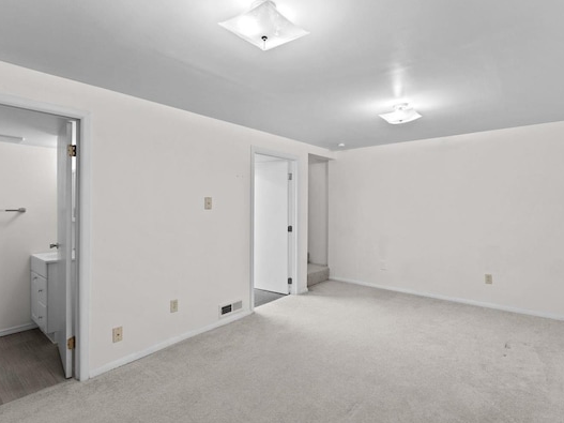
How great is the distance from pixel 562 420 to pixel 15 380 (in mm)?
3800

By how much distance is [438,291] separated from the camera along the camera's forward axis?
4514 mm

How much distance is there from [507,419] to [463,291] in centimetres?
254

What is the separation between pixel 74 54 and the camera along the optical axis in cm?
206

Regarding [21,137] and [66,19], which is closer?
[66,19]

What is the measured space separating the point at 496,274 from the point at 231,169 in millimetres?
3505

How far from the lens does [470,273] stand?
4243 mm

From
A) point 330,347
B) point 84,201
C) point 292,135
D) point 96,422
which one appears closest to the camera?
point 96,422

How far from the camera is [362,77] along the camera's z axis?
237 centimetres

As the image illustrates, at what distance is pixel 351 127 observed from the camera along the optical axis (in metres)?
3.91

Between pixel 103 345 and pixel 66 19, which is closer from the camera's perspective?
pixel 66 19

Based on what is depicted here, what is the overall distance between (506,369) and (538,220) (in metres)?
2.05

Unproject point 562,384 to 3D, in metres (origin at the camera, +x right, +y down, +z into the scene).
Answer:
(2.05, 1.27, 2.34)

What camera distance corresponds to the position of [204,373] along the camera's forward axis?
260 cm

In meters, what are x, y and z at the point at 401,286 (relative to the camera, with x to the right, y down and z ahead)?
(1.80, 1.12, 4.86)

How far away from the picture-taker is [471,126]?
384cm

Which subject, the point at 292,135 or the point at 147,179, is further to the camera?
the point at 292,135

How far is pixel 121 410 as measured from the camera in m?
2.17

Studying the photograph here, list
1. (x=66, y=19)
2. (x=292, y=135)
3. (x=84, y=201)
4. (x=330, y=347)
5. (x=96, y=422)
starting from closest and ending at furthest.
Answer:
(x=66, y=19) < (x=96, y=422) < (x=84, y=201) < (x=330, y=347) < (x=292, y=135)

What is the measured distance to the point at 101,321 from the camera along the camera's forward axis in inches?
105

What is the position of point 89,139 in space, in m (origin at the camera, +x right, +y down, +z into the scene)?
(-1.47, -0.55, 2.58)

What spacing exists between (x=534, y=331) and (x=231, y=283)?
10.6 feet

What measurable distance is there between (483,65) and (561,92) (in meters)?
1.11
